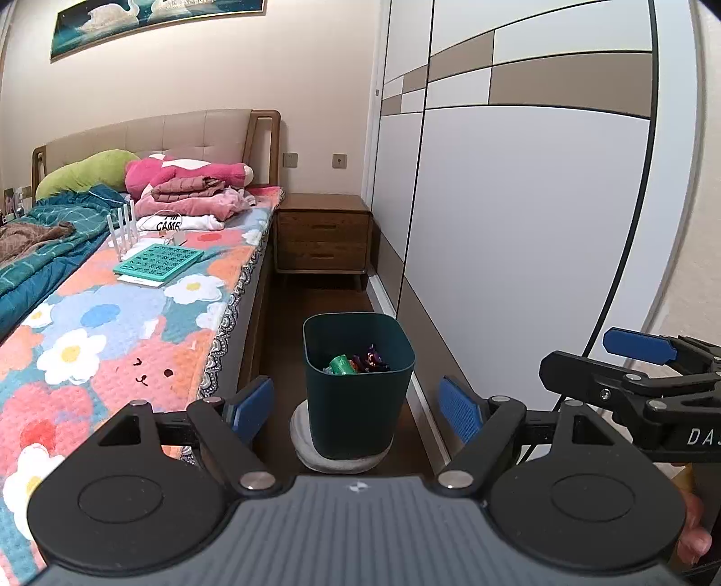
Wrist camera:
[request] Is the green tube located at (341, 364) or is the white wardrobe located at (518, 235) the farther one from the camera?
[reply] the green tube
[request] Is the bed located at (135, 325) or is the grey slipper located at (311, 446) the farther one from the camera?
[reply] the grey slipper
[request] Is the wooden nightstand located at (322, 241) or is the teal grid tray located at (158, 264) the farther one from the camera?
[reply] the wooden nightstand
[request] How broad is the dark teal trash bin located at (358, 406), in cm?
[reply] ~20.2 cm
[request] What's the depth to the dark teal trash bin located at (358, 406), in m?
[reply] ~0.638 m
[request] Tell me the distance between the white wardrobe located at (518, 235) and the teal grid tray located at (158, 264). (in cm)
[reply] ~88.8 cm
